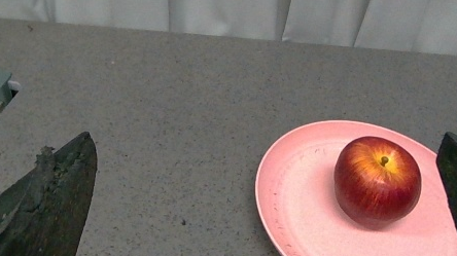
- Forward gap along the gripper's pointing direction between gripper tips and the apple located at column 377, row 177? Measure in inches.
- That'd be 7.7 in.
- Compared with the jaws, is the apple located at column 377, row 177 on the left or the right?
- I'm going with right.
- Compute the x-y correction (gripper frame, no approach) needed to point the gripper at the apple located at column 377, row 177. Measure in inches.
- Go 5.1 in to the right and 8.0 in down.
